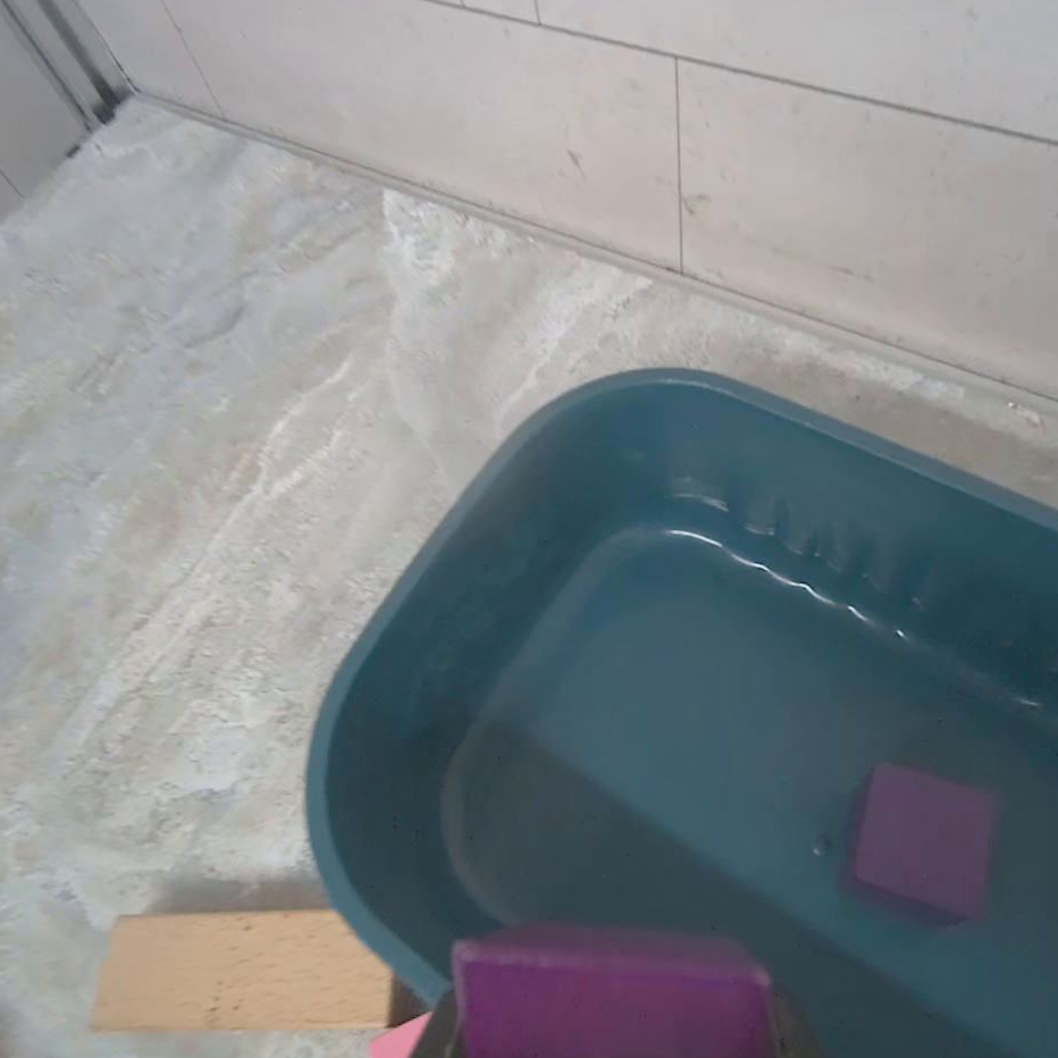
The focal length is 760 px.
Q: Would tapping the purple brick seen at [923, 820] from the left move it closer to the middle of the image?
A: no
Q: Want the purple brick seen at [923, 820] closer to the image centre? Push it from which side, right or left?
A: right
